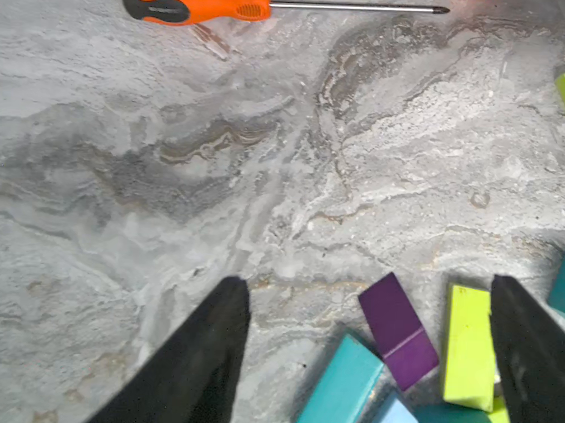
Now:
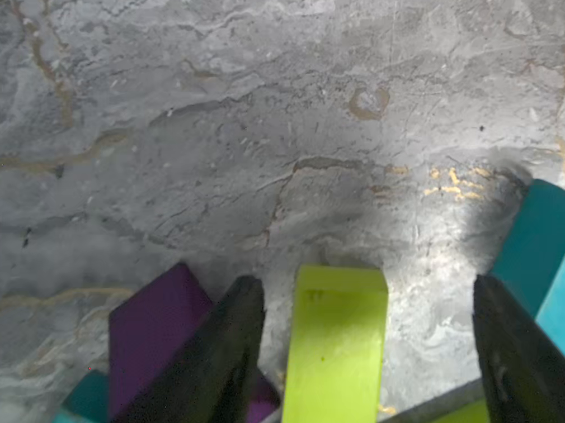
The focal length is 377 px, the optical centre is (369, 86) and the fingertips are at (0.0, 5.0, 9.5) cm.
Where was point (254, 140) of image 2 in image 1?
[426, 214]
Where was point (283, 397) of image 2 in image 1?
[445, 352]
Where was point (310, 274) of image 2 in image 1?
[455, 285]
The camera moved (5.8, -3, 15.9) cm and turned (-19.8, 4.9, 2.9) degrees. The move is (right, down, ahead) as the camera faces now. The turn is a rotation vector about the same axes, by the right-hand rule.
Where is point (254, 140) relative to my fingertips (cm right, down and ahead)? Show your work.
In image 1: (426, 214)
Lens distortion: small
Corrected for the turn = (426, 214) rotated by (19.8, -4.9, -2.9) degrees = (394, 77)
Shift in x = 394 - 254 = 140 px
Pixels from centre = 394 - 369 = 25 px
Depth = (focal length * move right - pixels from centre * move ahead) / shift = (377 * 5.8 - 25 * 15.9) / 140 = (2186.6 - 397.5) / 140 = 1789.1 / 140 = 12.8 cm
Right of the camera = (x - centre x) * depth / focal length = (254 - 369) * 12.8 / 377 = -3.9 cm
Down from the camera = (y - centre y) * depth / focal length = (140 - 86) * 12.8 / 377 = 1.8 cm
From the fingertips = (right, down, depth) - fingertips = (-3.9, 1.8, 12.8) - (0.0, 5.0, 9.5) = (-3.9, -3.2, 3.3) cm
Between the fingers? no
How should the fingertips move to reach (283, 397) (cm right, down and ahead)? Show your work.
In image 1: (445, 352)
Lens distortion: small
Corrected for the turn = (445, 352) rotated by (19.8, -4.9, -2.9) degrees = (411, 185)
Shift in y = 185 - 397 = -212 px
Pixels from centre = 185 - 86 = 99 px
Depth = (focal length * move down - pixels from centre * move ahead) / shift = (377 * (-3) - 99 * 15.9) / (-212) = (-1131 - 1574.1) / (-212) = -2705.1 / (-212) = 12.8 cm
Right of the camera ≈ -2.9 cm
Down from the camera ≈ 9.9 cm
From the fingertips = (right, down, depth) - fingertips = (-2.9, 9.9, 12.8) - (0.0, 5.0, 9.5) = (-2.9, 4.9, 3.3) cm
Between the fingers? no
